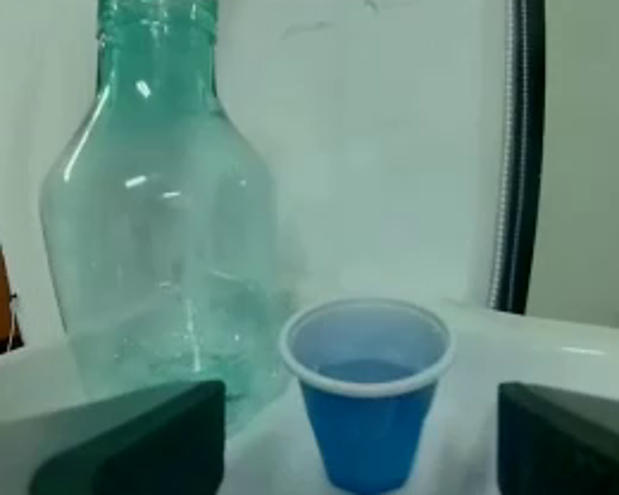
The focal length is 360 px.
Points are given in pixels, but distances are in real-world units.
Q: distance between the spot at [260, 446] and the spot at [603, 120]?
35.9 cm
How far is the spot at [260, 446] beyond the spot at [144, 46] as seen from the camera?
3.4 cm
closest to cam between the spot at [146, 117] and the spot at [370, 155]?
The spot at [146, 117]
The spot at [603, 120] — depth?
24.0 cm
Checking: how far is the spot at [367, 422] from my camera right now?
13.1 cm
How far away does the spot at [174, 312] sit from the point where this was shot?
17.3 cm
